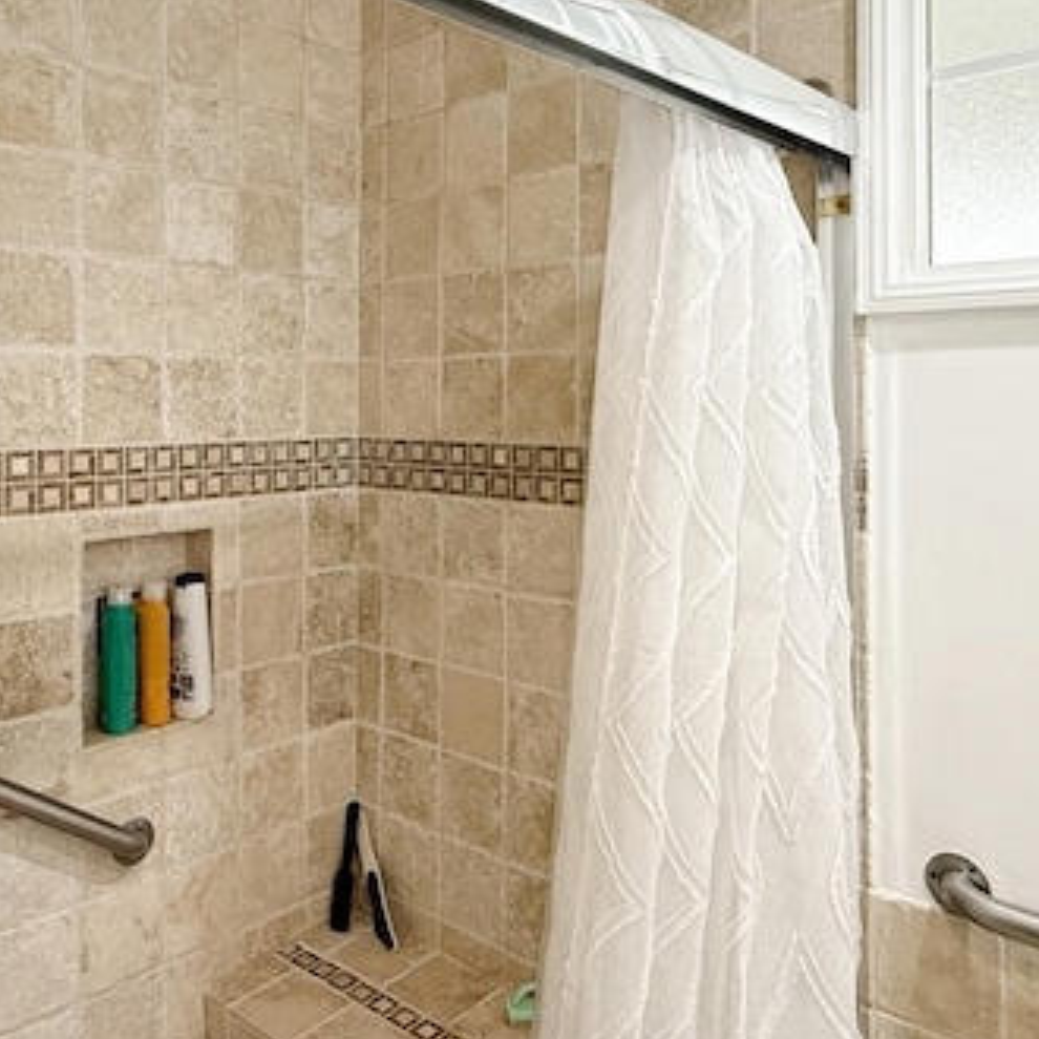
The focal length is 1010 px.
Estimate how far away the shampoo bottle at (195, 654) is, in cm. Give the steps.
Endpoints: (192, 571), (193, 720)
Physical span ~ 23.4 cm
Span in the image = sqrt((193 - 192)**2 + (720 - 571)**2) = 149 px
Distance from the camera = focal length * physical span / span in the image = 1010 * 23.4 / 149 = 158.6 cm
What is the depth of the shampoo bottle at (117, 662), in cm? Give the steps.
Endpoints: (118, 587), (117, 736)
Physical span ~ 22.2 cm
Span in the image = sqrt((118 - 117)**2 + (736 - 587)**2) = 149 px
Distance from the camera = focal length * physical span / span in the image = 1010 * 22.2 / 149 = 150.5 cm
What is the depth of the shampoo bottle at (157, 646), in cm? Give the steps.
Endpoints: (155, 581), (154, 728)
Physical span ~ 22.6 cm
Span in the image = sqrt((155 - 154)**2 + (728 - 581)**2) = 147 px
Distance from the camera = focal length * physical span / span in the image = 1010 * 22.6 / 147 = 155.3 cm
